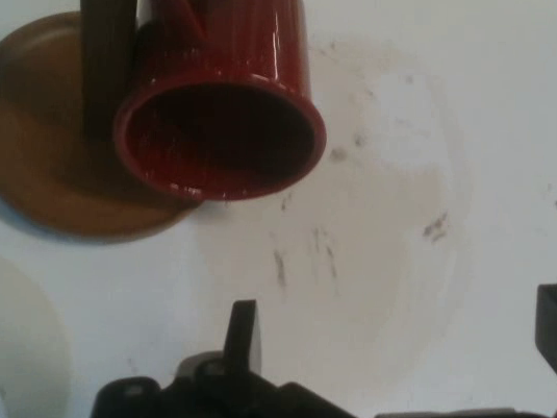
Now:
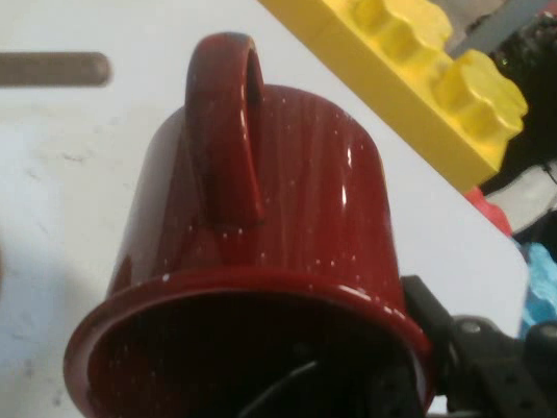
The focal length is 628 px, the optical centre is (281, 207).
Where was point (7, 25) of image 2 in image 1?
out of view
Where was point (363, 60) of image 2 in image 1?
out of view
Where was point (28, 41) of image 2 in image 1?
out of view
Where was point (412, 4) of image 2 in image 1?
out of view
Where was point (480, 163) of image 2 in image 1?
out of view
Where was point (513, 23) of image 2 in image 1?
out of view
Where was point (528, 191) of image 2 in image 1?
out of view
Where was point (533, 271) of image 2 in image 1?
out of view
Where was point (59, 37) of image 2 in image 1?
out of view
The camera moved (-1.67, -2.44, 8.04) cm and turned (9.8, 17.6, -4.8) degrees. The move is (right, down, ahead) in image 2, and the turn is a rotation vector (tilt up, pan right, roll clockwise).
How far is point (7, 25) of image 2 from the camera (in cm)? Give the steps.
Match in image 1: out of view, so can't triangulate
Depth ≈ 36.8 cm
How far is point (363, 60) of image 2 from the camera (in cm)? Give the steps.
Match in image 1: out of view, so can't triangulate
Depth ≈ 84.5 cm
